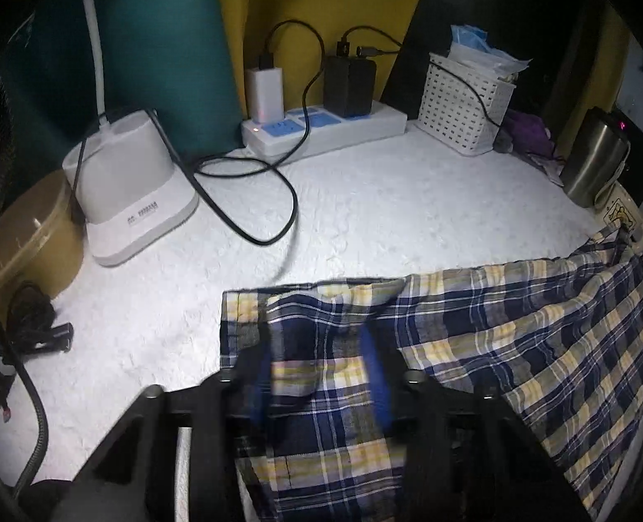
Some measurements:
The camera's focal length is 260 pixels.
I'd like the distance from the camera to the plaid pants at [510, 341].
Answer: 107 mm
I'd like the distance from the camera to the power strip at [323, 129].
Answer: 212 mm
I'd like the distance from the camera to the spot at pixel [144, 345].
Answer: 109 mm
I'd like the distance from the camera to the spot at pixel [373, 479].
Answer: 75 mm
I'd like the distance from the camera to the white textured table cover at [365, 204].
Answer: 185 mm
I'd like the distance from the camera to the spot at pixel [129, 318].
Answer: 116 mm
